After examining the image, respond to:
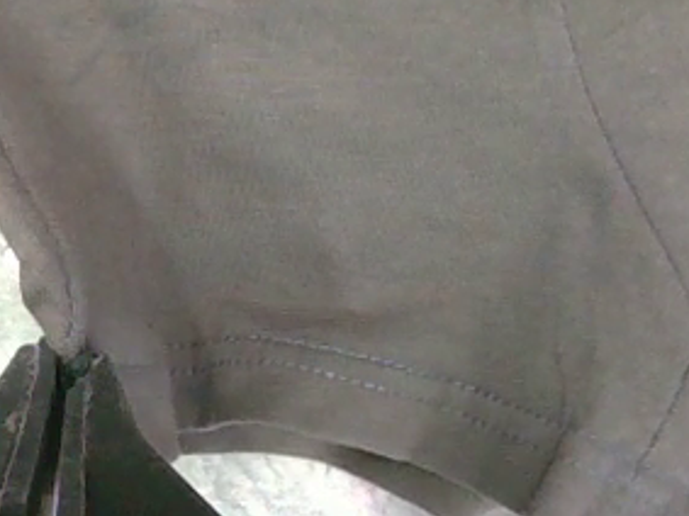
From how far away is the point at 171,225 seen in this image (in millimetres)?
194

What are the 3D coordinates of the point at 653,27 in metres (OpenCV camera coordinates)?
(0.046, -0.035, 0.175)

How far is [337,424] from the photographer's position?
0.651 ft

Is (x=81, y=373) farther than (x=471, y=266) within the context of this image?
No

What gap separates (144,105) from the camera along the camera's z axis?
0.616 ft

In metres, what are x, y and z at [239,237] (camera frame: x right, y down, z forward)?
(-0.020, -0.004, 0.194)

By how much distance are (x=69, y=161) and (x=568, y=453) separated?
101 millimetres

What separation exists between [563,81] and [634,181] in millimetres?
20

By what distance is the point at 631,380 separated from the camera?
19.1 centimetres

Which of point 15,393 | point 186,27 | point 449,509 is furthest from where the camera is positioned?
point 449,509

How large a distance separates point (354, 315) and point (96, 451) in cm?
10.0

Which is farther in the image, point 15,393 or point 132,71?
point 132,71

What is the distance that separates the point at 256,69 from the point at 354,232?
3.4cm

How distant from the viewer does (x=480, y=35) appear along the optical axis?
178 mm

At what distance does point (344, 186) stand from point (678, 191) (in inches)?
2.07

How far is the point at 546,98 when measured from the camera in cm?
18.1

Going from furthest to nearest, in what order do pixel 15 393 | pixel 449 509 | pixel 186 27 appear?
pixel 449 509 > pixel 186 27 > pixel 15 393

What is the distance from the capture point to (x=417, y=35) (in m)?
0.179

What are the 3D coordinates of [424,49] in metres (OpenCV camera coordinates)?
(0.012, -0.034, 0.180)

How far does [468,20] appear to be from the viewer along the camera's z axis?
0.178 m

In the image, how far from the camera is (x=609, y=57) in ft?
0.583
